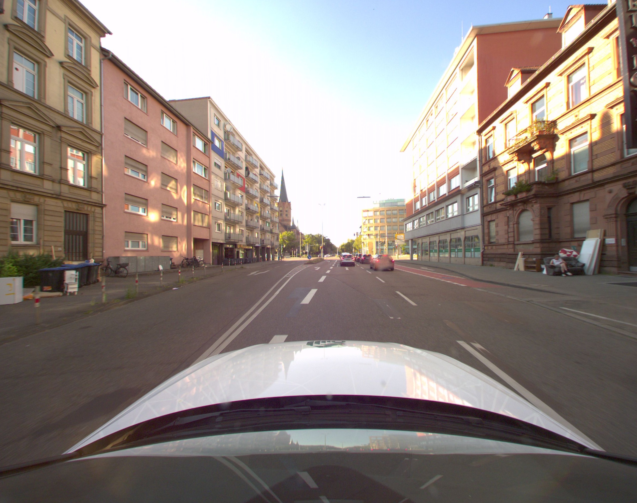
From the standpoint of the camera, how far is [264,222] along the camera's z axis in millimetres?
51853

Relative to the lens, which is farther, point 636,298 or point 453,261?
point 453,261

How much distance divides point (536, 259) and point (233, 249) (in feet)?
115

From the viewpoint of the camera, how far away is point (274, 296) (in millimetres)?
8569

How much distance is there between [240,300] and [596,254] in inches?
698

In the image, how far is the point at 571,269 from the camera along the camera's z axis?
12469 mm

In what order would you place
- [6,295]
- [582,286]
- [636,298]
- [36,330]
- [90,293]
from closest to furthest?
[36,330] < [636,298] < [6,295] < [582,286] < [90,293]

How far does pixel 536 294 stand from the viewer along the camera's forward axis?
8.32 metres

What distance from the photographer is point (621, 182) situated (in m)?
11.5

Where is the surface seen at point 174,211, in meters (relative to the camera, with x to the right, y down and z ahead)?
(-14.69, -3.78, 23.54)

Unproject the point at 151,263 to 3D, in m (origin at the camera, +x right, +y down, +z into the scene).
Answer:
(-13.82, 1.07, 19.23)

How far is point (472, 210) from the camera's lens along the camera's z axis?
80.8ft

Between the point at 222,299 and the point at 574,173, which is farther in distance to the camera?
the point at 574,173

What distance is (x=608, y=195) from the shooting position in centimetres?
1214

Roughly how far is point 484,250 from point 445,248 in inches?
331

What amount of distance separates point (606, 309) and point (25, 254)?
21.9m

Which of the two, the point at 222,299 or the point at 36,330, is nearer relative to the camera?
the point at 36,330

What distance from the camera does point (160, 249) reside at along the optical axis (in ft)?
70.4

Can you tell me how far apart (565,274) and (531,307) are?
9640 millimetres

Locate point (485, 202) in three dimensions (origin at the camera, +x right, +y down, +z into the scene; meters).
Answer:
(15.37, -4.44, 22.55)

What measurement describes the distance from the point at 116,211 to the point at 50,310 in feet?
42.4

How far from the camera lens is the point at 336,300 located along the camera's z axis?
7.45 meters

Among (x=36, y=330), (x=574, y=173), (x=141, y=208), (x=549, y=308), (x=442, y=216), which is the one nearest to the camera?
(x=36, y=330)
